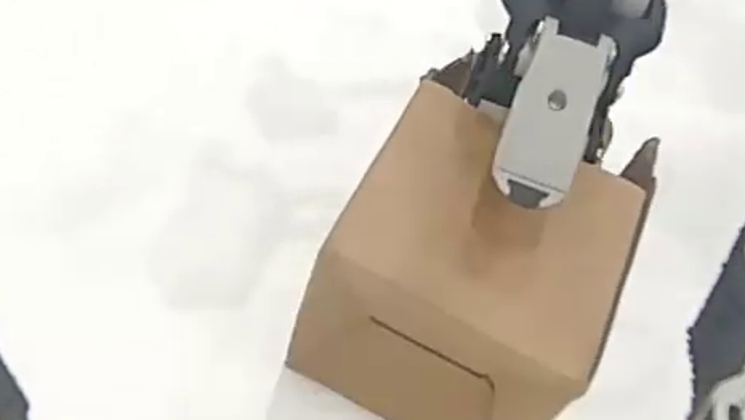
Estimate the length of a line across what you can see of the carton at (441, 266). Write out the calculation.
Physical size ≈ 8.3 cm
Endpoints: (341, 216), (603, 347)
Size in the image = √((603 - 341)² + (347 - 216)²) = 293 px
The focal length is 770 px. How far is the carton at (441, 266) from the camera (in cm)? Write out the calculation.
Distance = focal length · physical size / size in the image = 770 · 8.3 / 293 = 21.8 cm
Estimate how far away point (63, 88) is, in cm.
33.6
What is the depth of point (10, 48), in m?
0.344
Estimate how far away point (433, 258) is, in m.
0.222
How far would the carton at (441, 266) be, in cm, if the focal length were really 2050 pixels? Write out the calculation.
Distance = focal length · physical size / size in the image = 2050 · 8.3 / 293 = 58.1 cm
